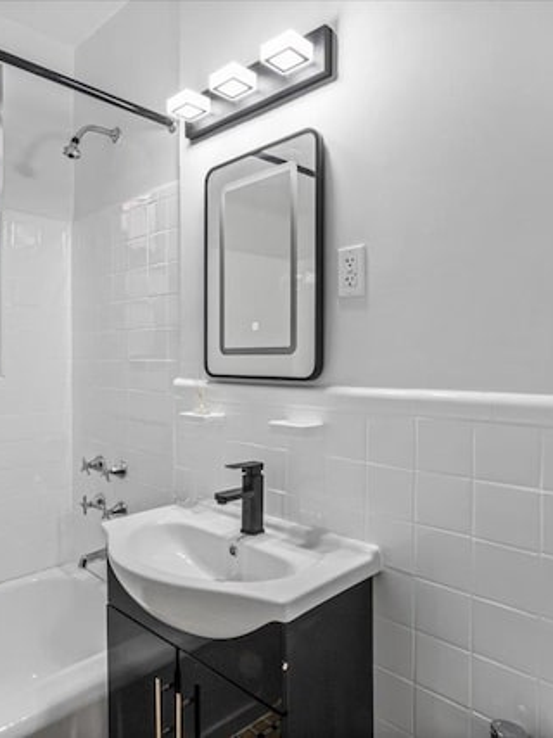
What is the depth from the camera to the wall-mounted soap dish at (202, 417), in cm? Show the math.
Opposite edges: (179, 414), (226, 416)
Actual size across the view ~ 13.6 cm
Size in the image = sqrt((226 - 179)**2 + (416 - 414)**2) = 47 px
Focal length ~ 550 px
Depth = focal length * actual size / size in the image = 550 * 13.6 / 47 = 159.1 cm
